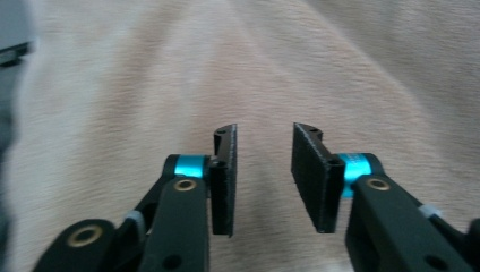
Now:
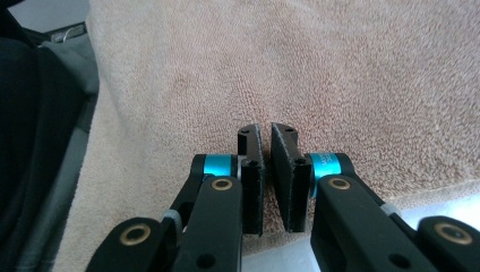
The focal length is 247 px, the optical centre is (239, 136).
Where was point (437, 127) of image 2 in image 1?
hidden
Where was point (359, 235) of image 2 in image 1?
on the gripper
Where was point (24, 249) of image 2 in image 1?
out of view
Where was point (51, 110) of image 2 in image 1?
out of view
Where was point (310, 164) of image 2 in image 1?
on the gripper
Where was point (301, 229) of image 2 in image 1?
on the gripper
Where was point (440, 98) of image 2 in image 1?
hidden
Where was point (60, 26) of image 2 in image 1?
out of view
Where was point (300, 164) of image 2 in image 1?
on the gripper
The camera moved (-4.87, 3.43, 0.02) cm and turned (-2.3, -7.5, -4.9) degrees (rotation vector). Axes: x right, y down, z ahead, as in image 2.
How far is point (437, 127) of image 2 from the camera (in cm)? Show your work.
In image 1: hidden, so can't triangulate
Estimated depth ≈ 12.5 cm
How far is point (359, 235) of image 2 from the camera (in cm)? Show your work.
In image 1: it moves with the camera, so can't triangulate
Estimated depth ≈ 5.3 cm
